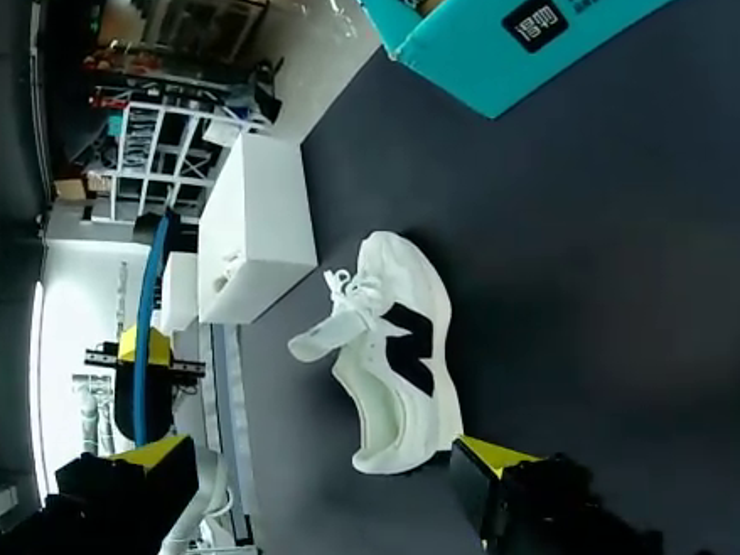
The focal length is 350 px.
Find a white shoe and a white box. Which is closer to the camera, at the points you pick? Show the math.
White shoe: at (386, 326), depth ≈ 37.2 cm
White box: at (255, 242), depth ≈ 58.6 cm
Compare the depths: 37.2 < 58.6
Closer: white shoe
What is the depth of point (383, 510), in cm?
46.6
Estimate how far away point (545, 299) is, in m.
0.288
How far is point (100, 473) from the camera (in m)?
0.070
